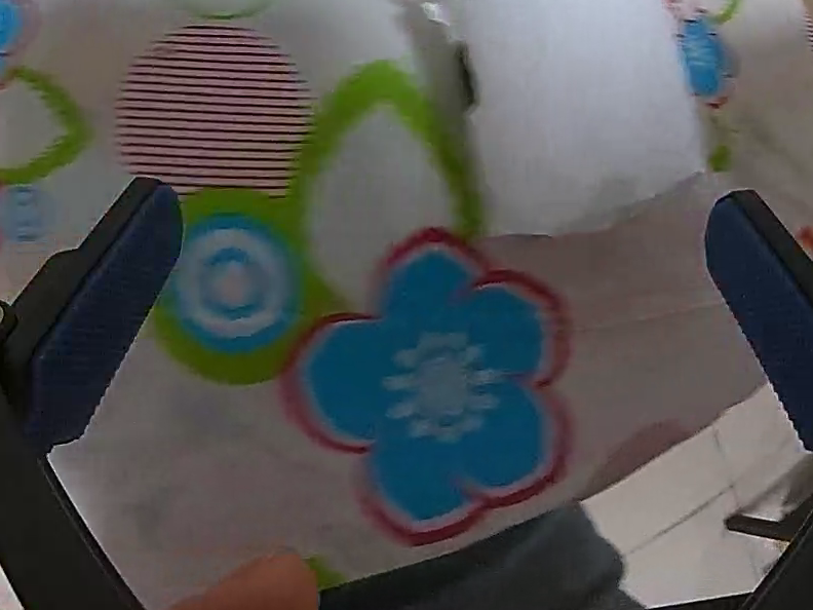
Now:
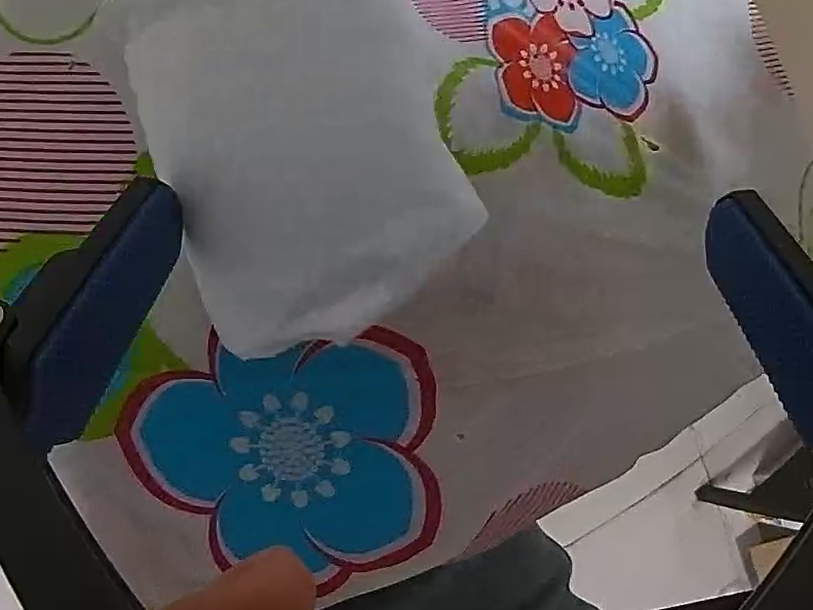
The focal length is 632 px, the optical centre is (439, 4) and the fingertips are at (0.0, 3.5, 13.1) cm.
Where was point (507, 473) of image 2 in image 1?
[625, 413]
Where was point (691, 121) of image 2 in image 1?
[762, 110]
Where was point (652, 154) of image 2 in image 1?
[733, 136]
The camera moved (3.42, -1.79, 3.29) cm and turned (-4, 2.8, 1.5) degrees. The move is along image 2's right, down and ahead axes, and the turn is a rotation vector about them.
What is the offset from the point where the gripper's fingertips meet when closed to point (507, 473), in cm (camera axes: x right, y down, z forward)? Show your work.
In image 1: (625, 413)
Lens distortion: too large to triangulate
Depth ≈ 14.4 cm
Right of the camera ≈ 2.0 cm
Down from the camera ≈ 13.5 cm
Offset = (right, down, depth) − fingertips = (2.0, 13.5, 14.4) − (0.0, 3.5, 13.1) = (2.0, 10.0, 1.3) cm
Between the fingers? no
